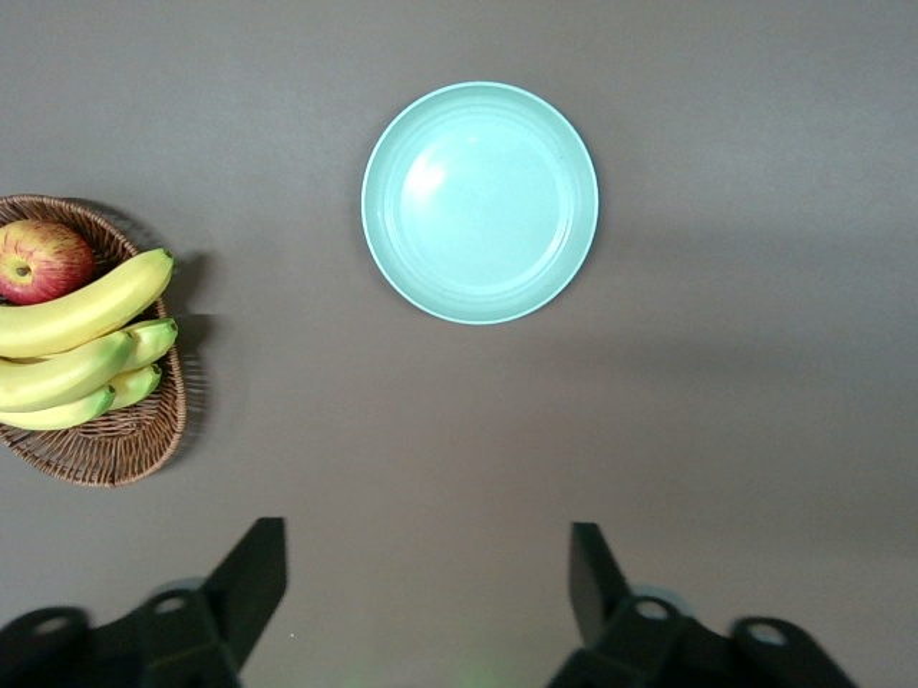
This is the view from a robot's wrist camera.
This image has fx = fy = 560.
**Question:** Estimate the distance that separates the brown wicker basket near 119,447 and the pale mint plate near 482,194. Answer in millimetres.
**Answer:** 440 millimeters

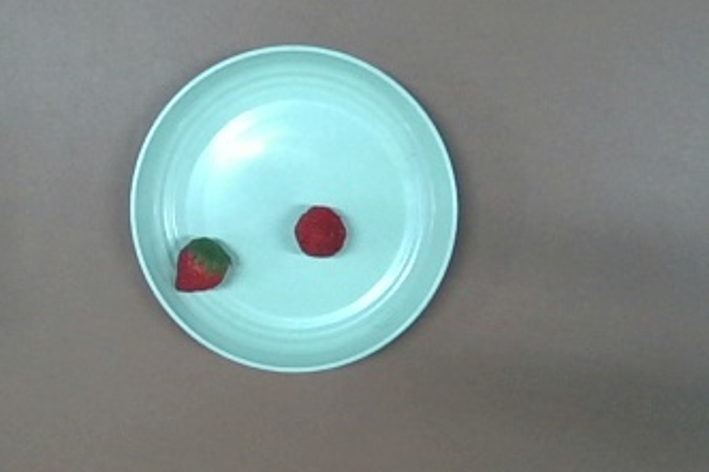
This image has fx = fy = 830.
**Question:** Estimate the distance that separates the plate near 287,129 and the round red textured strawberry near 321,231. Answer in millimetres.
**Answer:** 68 millimeters

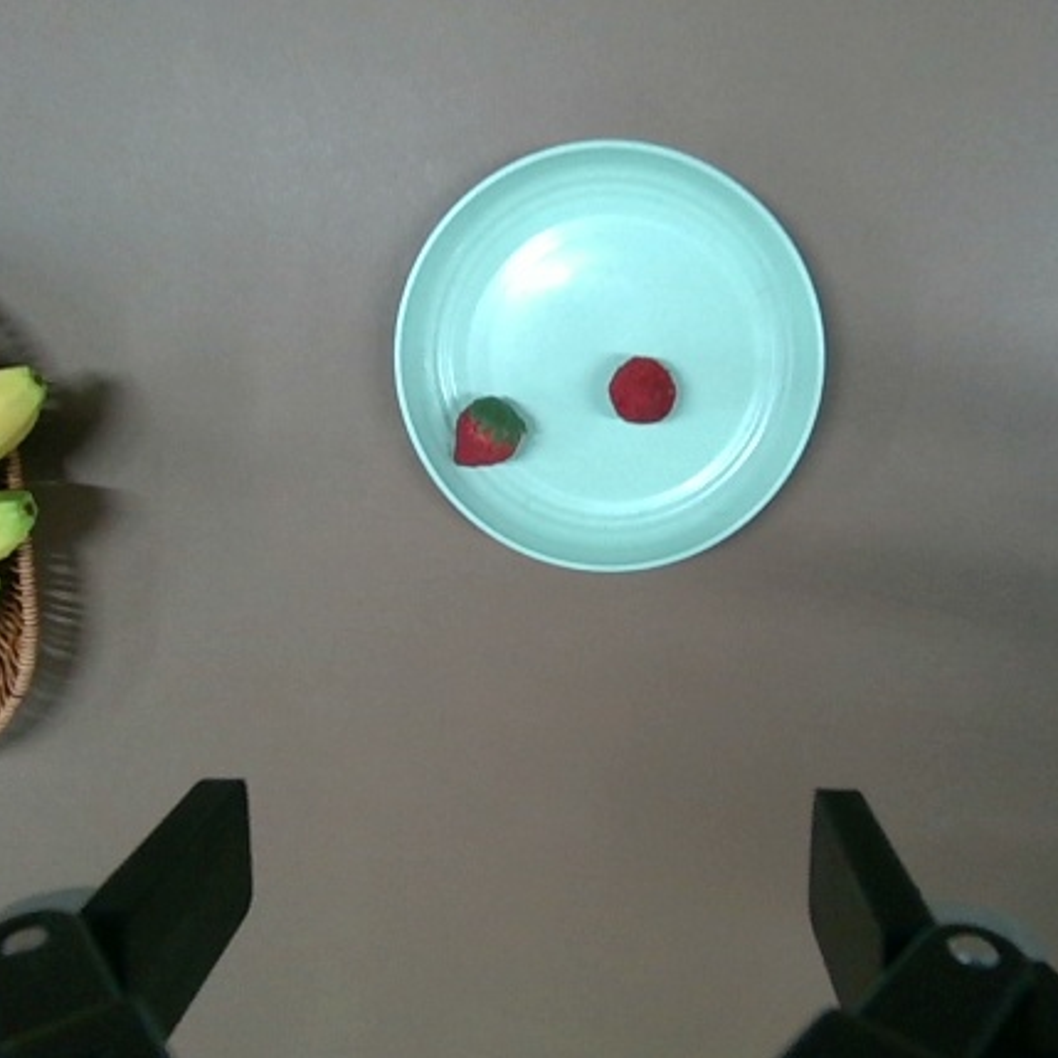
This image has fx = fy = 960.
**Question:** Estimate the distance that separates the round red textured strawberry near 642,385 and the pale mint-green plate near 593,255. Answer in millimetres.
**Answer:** 66 millimeters

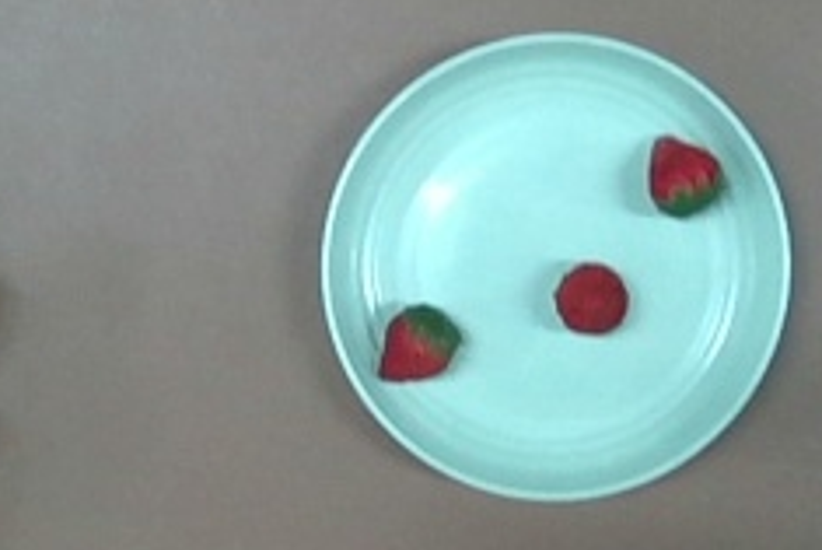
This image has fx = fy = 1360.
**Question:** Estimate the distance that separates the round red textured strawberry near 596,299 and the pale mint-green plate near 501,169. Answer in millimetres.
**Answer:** 70 millimeters

